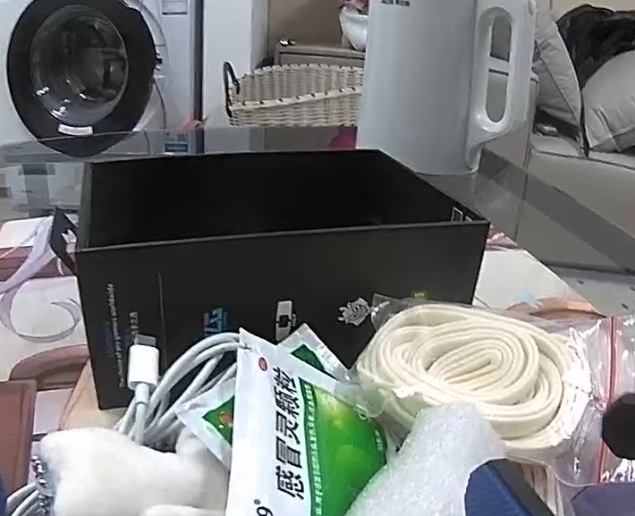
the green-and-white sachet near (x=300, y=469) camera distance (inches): 6.0
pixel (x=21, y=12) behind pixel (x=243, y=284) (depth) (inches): 41.4
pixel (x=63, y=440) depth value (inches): 5.4
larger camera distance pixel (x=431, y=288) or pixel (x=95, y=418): pixel (x=431, y=288)
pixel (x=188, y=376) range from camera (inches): 7.1
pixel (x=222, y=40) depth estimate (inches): 54.3
